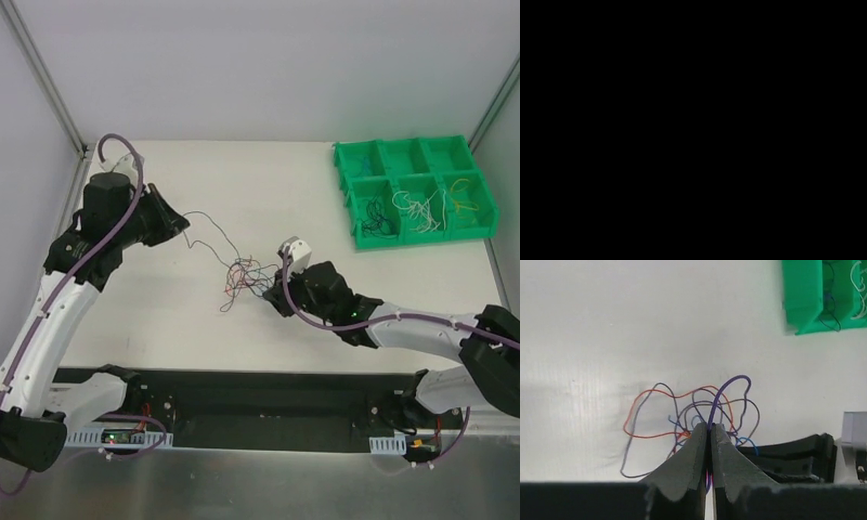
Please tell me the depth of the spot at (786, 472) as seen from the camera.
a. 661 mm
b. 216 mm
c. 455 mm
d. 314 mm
d. 314 mm
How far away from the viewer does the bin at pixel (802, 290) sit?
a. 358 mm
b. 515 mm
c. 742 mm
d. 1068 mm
b. 515 mm
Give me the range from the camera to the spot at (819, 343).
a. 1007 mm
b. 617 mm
b. 617 mm
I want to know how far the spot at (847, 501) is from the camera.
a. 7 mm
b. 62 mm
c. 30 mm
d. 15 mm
c. 30 mm
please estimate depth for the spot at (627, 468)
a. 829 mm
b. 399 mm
b. 399 mm
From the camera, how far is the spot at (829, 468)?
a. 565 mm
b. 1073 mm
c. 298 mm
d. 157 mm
c. 298 mm
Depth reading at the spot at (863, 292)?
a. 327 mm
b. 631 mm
b. 631 mm
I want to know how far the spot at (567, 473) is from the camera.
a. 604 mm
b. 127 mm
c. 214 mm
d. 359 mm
d. 359 mm
